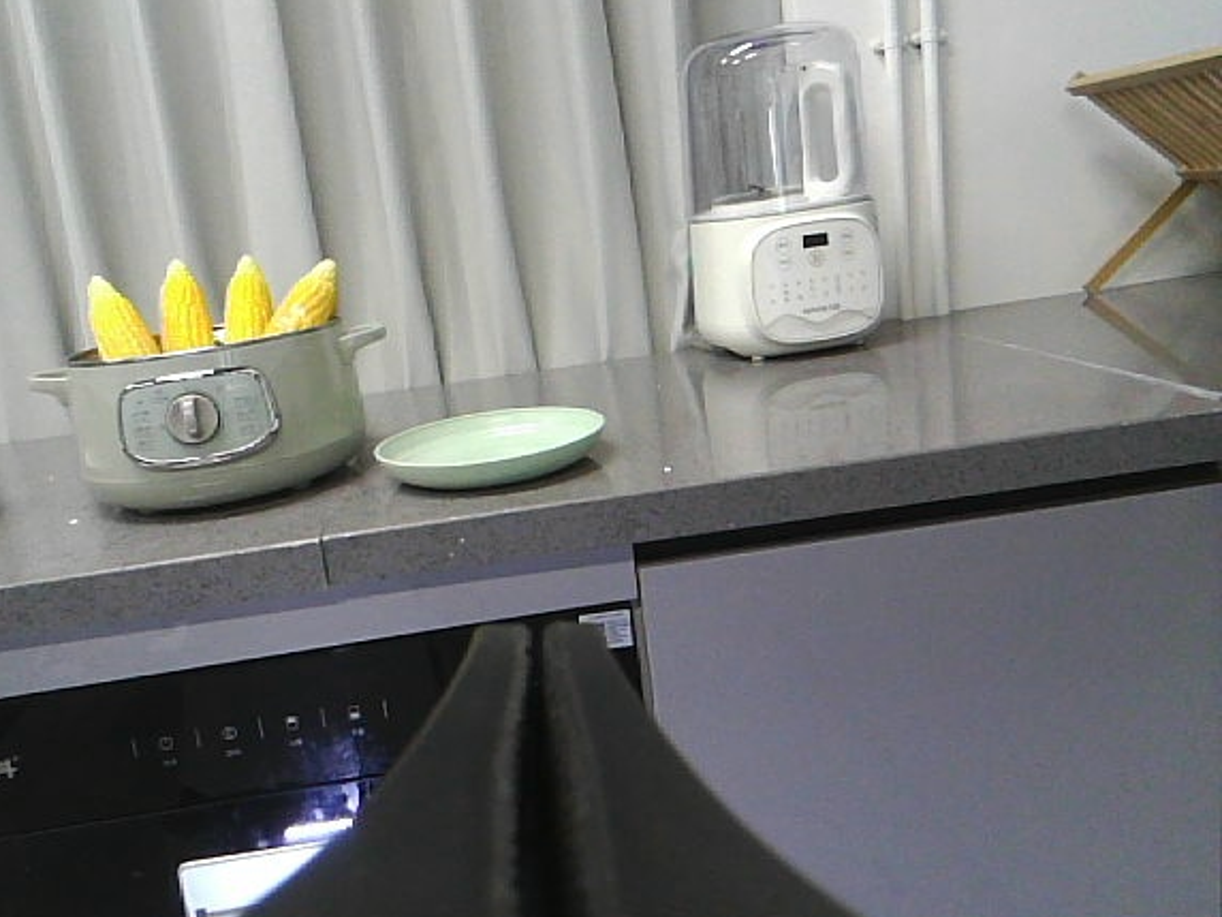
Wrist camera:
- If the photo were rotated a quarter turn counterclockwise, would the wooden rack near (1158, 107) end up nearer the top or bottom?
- Top
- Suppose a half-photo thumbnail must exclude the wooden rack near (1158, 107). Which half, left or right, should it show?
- Left
